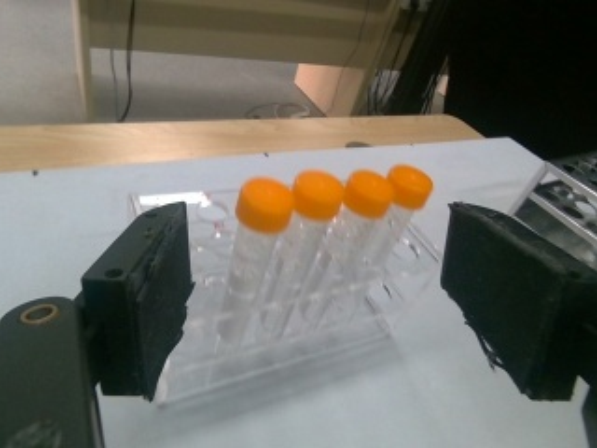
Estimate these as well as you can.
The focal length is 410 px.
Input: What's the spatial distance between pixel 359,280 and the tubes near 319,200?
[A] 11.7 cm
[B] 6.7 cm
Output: B
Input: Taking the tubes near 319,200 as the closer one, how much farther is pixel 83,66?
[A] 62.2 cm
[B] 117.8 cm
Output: B
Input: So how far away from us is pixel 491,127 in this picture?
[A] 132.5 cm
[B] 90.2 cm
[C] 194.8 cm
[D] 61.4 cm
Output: A
